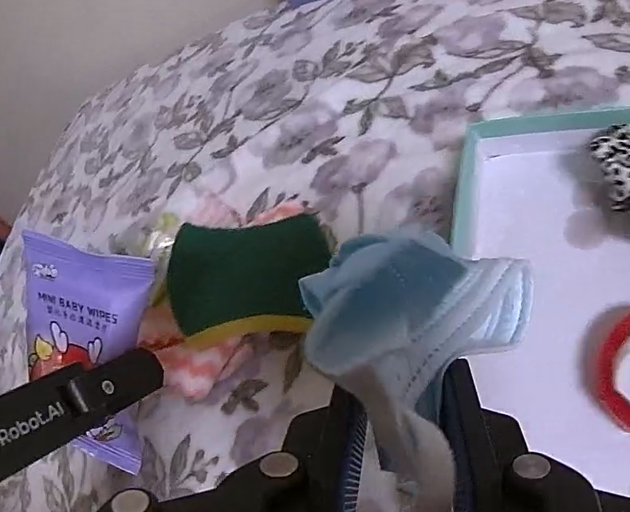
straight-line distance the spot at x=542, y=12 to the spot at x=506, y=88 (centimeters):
8.8
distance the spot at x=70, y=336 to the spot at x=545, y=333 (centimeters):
21.8
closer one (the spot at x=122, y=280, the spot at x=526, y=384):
spot at x=122, y=280
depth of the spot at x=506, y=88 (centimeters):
31.4
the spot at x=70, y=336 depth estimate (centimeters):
18.4
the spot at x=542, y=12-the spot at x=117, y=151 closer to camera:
spot at x=542, y=12
